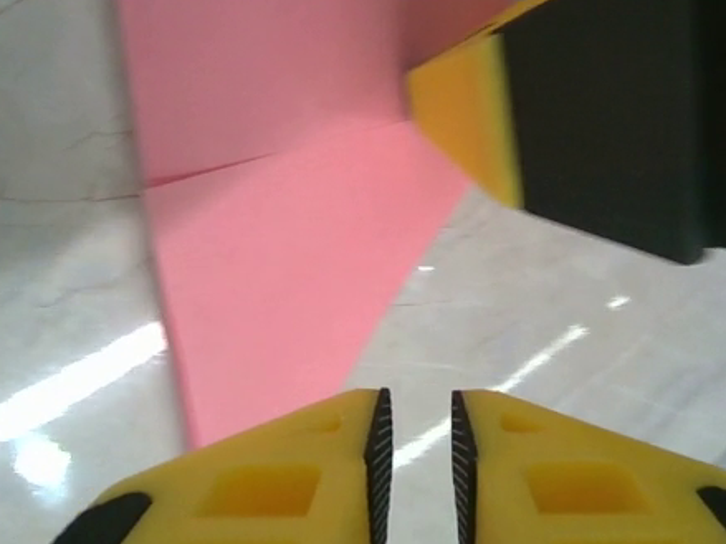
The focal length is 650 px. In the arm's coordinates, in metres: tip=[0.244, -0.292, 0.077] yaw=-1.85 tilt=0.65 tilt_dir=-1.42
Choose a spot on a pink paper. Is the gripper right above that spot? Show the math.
Pink paper: at (286, 252)
Spot straight below the gripper: (256, 290)
Offset right in the picture ≈ 0.007 m
Offset up in the picture ≈ 0.007 m
Picture right, in the arm's axes = (cos(yaw), sin(yaw)) = (cos(-1.85), sin(-1.85)) = (-0.276, -0.961)
Picture up, in the arm's axes = (-sin(yaw), cos(yaw)) = (0.961, -0.276)
Move = offset right × picture right + offset up × picture up = 0.007 × (-0.276, -0.961) + 0.007 × (0.961, -0.276) = (0.005, -0.009) m
Goal = tip + move = (0.244, -0.292) + (0.005, -0.009) = (0.249, -0.301) m
Length of the move = √(0.005² + (-0.009)²) = 0.010 m
Lined up (within 0.02 m)? 0.010 < 0.02, so yes
